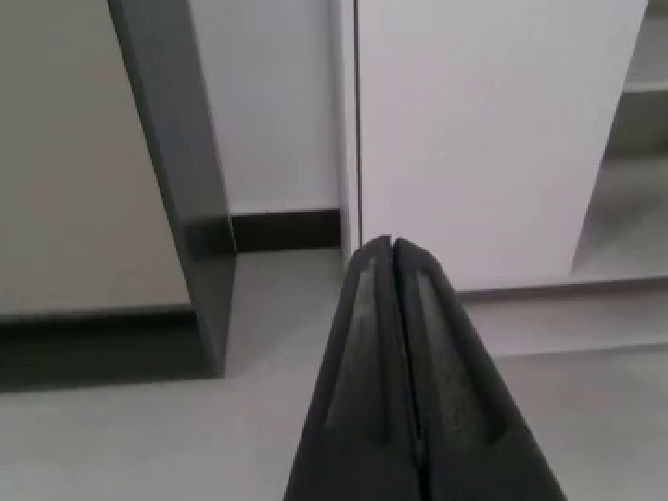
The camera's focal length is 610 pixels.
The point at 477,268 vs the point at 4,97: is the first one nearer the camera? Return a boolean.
False
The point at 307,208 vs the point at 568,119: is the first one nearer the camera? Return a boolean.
False
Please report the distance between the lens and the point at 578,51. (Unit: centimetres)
~50.5 centimetres.
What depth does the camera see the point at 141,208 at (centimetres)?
~57.4 centimetres.
